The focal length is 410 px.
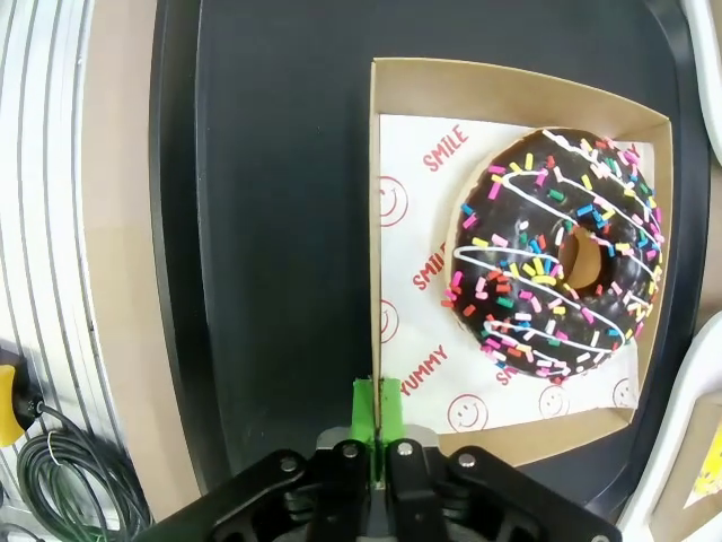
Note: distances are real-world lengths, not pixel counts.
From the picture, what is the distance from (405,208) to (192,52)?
0.325 feet

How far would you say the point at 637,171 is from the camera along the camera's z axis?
0.393ft

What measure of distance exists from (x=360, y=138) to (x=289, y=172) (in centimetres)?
2.8

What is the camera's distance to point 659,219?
124 mm

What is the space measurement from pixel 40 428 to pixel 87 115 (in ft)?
1.047

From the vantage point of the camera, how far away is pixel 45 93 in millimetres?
237

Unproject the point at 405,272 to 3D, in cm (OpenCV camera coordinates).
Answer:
(1.8, -0.4, 14.4)

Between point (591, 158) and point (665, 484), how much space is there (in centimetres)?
26.0

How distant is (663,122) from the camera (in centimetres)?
12.1

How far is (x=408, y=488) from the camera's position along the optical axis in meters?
0.085

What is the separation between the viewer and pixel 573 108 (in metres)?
0.122

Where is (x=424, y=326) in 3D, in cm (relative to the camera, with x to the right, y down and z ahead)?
(2.6, 1.6, 14.8)

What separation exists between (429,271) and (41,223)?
32.8 cm

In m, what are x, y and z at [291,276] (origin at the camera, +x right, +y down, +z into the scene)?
(-0.023, -0.003, 0.150)

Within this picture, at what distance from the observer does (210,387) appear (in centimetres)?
15.9

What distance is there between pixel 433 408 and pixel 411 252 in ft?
0.205

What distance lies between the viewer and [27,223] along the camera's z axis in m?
0.278

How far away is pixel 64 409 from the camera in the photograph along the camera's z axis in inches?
11.75
